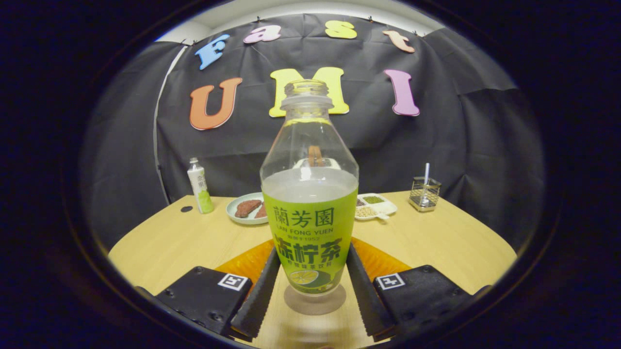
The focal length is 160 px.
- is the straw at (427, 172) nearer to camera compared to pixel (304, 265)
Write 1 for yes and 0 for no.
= 0
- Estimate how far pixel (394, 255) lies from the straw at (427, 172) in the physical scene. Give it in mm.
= 357
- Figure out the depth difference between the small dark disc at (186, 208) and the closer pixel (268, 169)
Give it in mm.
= 371
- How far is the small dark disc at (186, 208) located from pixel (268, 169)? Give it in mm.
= 636
